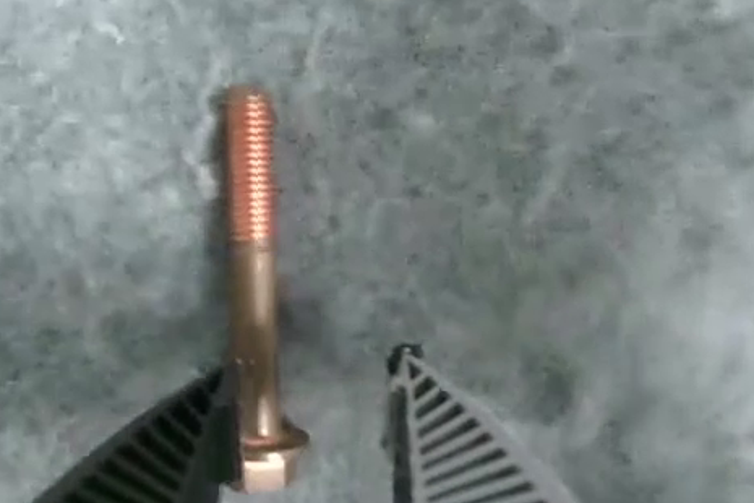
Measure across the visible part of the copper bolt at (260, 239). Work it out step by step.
Actual span ≈ 7.2 cm
Edge pixels: (253, 90), (273, 489)
Span in pixels = √((273 - 253)² + (489 - 90)²) = 400 px
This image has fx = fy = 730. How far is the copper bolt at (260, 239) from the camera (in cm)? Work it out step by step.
Distance = focal length · actual span / span in pixels = 730 · 7.2 / 400 = 13.1 cm
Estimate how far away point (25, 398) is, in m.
0.144
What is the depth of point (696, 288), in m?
0.142
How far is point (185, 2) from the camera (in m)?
0.138
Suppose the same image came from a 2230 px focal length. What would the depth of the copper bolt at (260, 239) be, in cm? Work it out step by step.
Distance = focal length · actual span / span in pixels = 2230 · 7.2 / 400 = 40.1 cm
